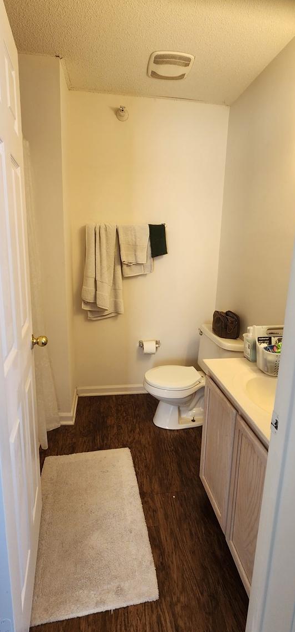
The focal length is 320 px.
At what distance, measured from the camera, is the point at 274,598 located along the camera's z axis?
0.81 meters

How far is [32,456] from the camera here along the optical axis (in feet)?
4.38

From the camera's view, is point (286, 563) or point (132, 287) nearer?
point (286, 563)

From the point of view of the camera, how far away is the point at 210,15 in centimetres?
139

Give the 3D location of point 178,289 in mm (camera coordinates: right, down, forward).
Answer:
(266, -229, 2702)

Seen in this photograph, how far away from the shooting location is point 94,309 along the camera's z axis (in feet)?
8.33

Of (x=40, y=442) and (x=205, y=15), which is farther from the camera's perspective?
(x=40, y=442)

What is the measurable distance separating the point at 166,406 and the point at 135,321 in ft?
2.47

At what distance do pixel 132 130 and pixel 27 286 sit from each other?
5.50 ft

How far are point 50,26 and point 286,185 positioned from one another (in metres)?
1.43

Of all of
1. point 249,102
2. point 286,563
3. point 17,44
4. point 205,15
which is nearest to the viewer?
point 286,563

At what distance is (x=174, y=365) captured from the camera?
2821mm

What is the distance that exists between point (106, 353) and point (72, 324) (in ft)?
1.27

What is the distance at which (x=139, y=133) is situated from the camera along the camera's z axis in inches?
92.1

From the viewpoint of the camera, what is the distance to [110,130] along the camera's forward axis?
2299 millimetres

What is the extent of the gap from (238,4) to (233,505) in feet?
6.92

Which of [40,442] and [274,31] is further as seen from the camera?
[40,442]

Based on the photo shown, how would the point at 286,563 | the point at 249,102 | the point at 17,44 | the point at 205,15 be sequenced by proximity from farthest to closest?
1. the point at 249,102
2. the point at 17,44
3. the point at 205,15
4. the point at 286,563

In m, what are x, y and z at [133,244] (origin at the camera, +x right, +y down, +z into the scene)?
(-0.11, -0.56, 2.44)

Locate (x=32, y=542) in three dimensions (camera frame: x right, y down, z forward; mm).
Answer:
(-449, 877, 1263)

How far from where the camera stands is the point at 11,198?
3.32 ft

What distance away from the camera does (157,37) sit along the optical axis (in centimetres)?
156

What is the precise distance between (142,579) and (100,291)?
5.64ft
